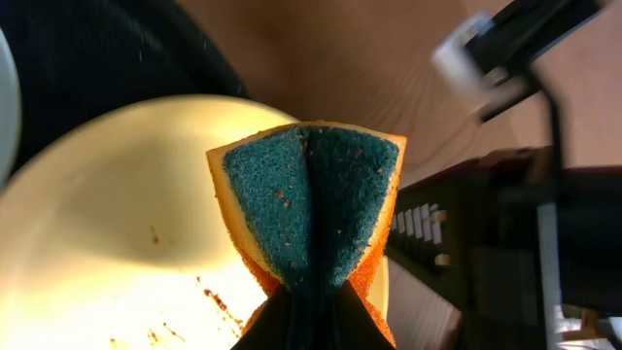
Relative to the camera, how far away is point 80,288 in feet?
0.46

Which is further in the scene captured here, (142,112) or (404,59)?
(404,59)

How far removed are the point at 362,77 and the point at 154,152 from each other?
22.5 centimetres

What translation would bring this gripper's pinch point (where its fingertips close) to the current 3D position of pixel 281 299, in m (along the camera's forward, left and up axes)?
(-0.022, 0.006, 0.005)

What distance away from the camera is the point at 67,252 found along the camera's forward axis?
138 mm

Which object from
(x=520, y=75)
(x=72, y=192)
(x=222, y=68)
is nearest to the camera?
(x=520, y=75)

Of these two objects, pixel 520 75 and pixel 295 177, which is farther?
pixel 520 75

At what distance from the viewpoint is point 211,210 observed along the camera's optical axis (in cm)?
17.6

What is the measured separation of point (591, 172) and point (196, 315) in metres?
0.19

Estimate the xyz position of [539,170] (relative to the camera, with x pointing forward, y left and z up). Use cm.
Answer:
(12.0, -8.7, 0.2)

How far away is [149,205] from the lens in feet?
0.53

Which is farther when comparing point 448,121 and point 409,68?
point 448,121

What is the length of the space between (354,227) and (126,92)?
0.15 meters

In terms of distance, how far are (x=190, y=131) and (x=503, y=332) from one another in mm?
166

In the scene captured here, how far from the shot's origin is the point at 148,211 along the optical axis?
0.16m

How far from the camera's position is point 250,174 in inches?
3.44

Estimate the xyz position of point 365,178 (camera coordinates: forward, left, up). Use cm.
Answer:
(8.7, -1.5, -0.1)

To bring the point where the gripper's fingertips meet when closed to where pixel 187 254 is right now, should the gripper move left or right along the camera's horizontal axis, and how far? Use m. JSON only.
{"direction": "left", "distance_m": 0.067}

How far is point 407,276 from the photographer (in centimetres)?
30.8

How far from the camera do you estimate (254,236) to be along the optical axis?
0.08 meters

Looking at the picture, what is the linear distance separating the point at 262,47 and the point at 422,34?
0.29m

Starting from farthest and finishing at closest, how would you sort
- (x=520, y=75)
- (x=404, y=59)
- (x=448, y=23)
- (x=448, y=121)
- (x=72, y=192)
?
(x=448, y=23) → (x=448, y=121) → (x=404, y=59) → (x=72, y=192) → (x=520, y=75)

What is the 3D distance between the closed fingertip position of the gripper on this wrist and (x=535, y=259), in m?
0.07

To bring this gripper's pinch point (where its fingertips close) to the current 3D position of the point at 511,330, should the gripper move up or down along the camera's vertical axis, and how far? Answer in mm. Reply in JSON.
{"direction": "down", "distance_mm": 18}

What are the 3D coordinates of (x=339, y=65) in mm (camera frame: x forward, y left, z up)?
(300, -25, 105)

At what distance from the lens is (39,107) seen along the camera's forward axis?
14.3cm

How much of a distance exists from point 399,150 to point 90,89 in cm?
15.6
